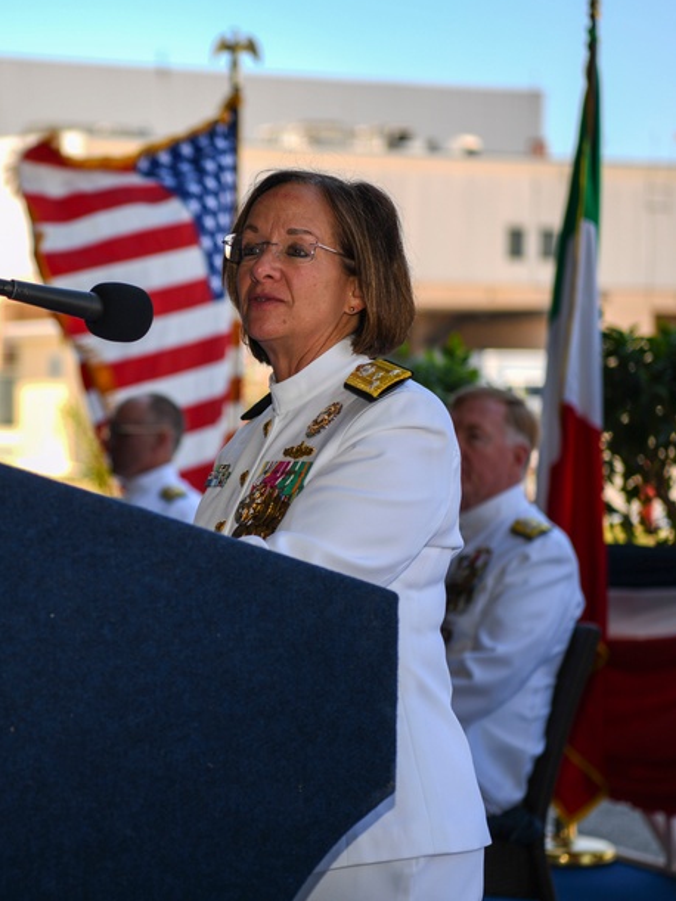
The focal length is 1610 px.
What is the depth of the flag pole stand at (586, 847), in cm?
519.9
